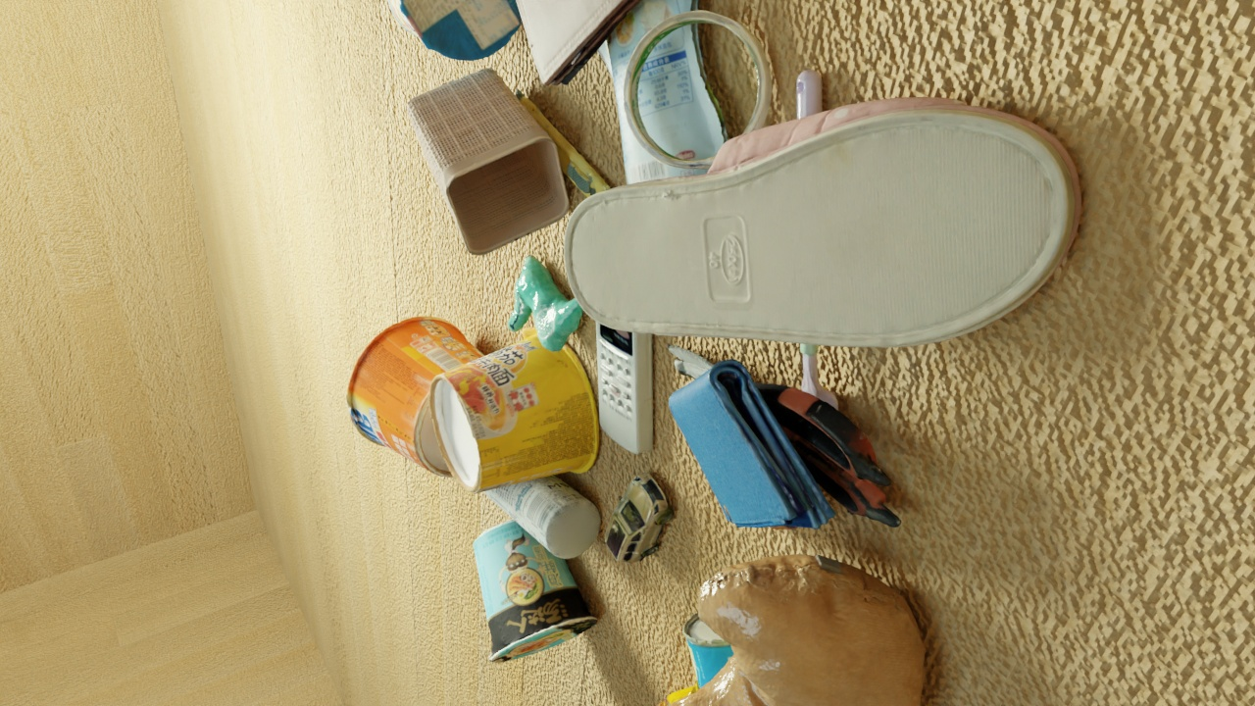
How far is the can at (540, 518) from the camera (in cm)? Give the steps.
Edges: (503, 485), (581, 554)
Actual size across the view ≈ 10.0 cm
Size in pixels = √((581 - 503)² + (554 - 485)²) = 104 px
Focal length ≈ 900 px
Distance from the camera = focal length × actual size / size in pixels = 900 × 10.0 / 104 = 86.5 cm
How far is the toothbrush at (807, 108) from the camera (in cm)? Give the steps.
Edges: (803, 71), (820, 398)
Actual size across the view ≈ 17.8 cm
Size in pixels = √((820 - 803)² + (398 - 71)²) = 327 px
Distance from the camera = focal length × actual size / size in pixels = 900 × 17.8 / 327 = 49.0 cm
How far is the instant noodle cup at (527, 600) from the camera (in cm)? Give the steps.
Edges: (502, 524), (545, 649)
Actual size across the view ≈ 13.3 cm
Size in pixels = √((545 - 502)² + (649 - 524)²) = 132 px
Distance from the camera = focal length × actual size / size in pixels = 900 × 13.3 / 132 = 90.7 cm
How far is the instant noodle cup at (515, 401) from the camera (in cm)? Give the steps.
Edges: (435, 428), (593, 391)
Actual size across the view ≈ 14.5 cm
Size in pixels = √((593 - 435)² + (428 - 391)²) = 162 px
Distance from the camera = focal length × actual size / size in pixels = 900 × 14.5 / 162 = 80.6 cm
